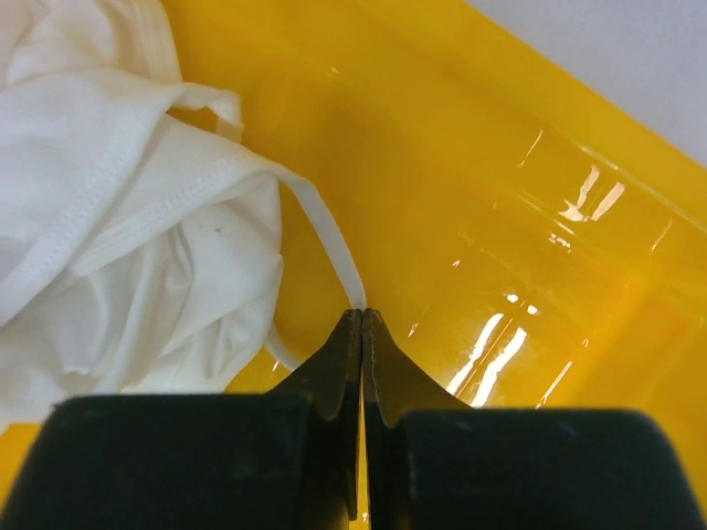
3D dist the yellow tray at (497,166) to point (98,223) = 118 mm
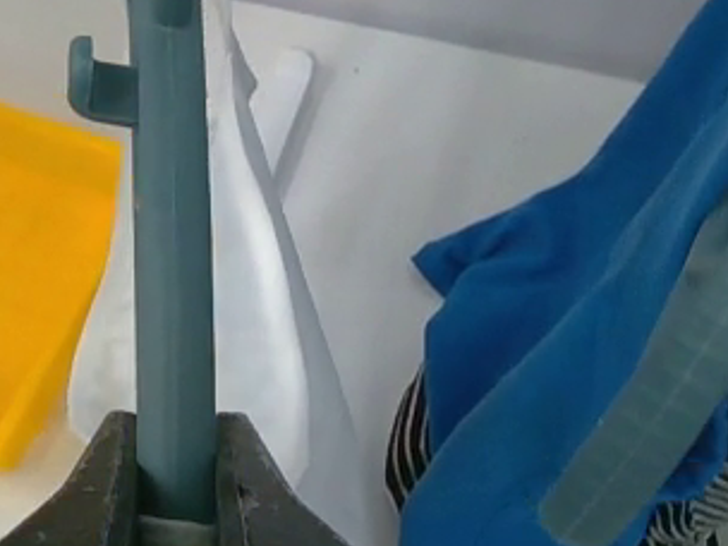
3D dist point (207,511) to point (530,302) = 501 mm
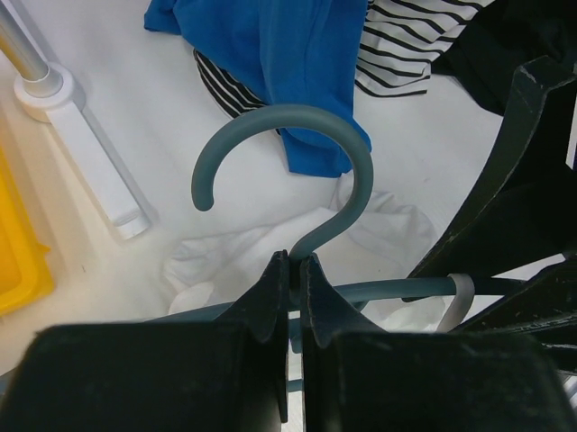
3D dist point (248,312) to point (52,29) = 484 mm
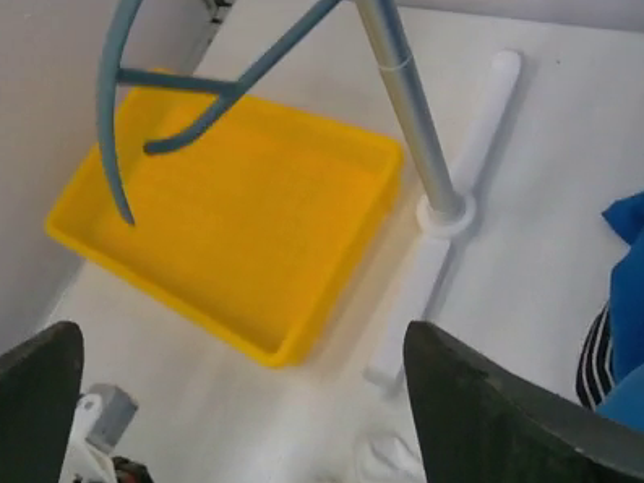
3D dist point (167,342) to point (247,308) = 100 mm
